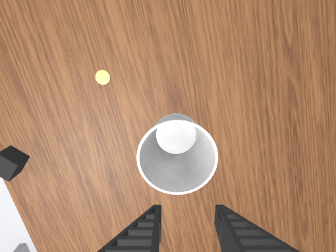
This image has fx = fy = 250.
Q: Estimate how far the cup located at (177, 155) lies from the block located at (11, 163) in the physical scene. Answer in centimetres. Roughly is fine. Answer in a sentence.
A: The distance from the block located at (11, 163) to the cup located at (177, 155) is 22cm.
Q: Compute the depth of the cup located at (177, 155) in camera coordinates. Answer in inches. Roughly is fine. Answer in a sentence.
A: Measured from the camera, the cup located at (177, 155) is 14in away.
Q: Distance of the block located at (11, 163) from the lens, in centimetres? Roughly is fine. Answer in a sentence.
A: Along the camera's viewing axis, the block located at (11, 163) is 33cm out.
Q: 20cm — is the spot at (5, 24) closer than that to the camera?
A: no
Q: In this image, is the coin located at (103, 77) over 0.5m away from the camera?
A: no
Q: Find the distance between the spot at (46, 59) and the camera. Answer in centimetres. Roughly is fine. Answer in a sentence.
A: The spot at (46, 59) appears at a camera distance of 32cm.
